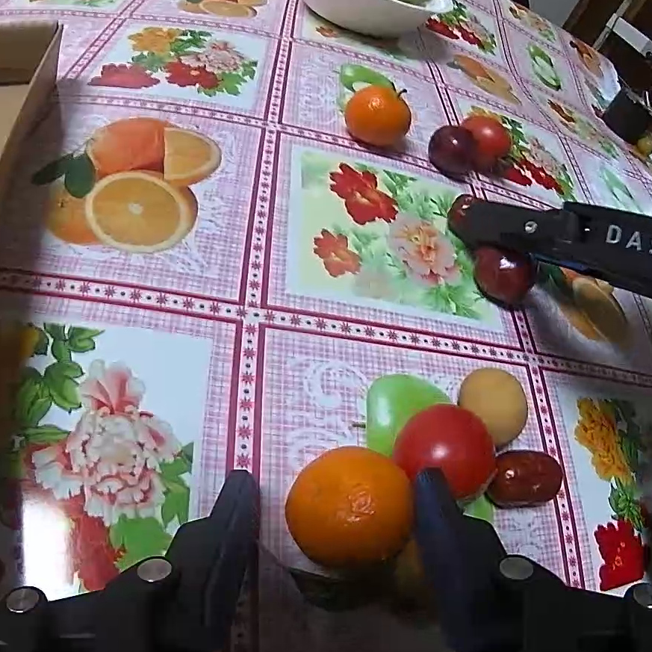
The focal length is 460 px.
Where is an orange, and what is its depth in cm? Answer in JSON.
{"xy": [349, 505], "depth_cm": 10.7}
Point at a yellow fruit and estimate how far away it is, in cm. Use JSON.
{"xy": [493, 402], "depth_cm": 14.8}
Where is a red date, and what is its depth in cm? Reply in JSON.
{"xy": [525, 479], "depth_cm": 14.3}
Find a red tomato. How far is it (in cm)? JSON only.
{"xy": [444, 441], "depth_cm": 12.8}
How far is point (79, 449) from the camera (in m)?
0.117
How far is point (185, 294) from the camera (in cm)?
15.3
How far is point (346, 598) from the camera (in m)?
0.121
